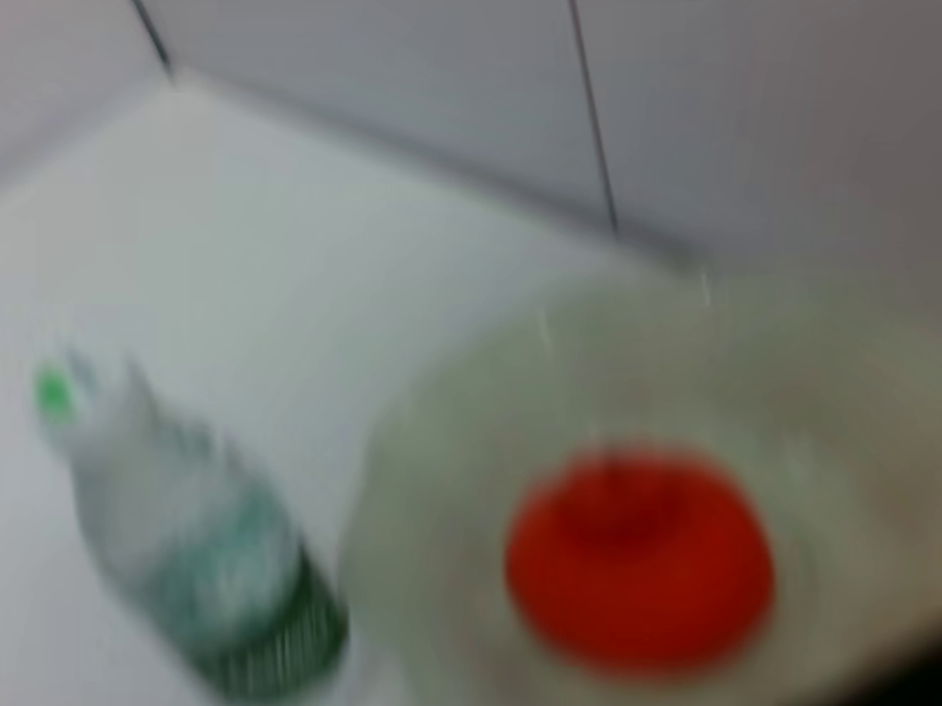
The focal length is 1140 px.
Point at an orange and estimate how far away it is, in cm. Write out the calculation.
Position in the image: (640, 565)
Edges: (513, 597), (763, 532)
Size in the image = √((763 − 513)² + (597 − 532)²) = 258 px
Actual size ≈ 8.2 cm
Distance = focal length × actual size / size in the image = 1140 × 8.2 / 258 = 36.2 cm
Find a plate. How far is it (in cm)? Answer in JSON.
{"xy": [471, 452], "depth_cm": 42.9}
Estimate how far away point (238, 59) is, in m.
0.733
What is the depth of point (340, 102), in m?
0.665
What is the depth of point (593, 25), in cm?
46.9
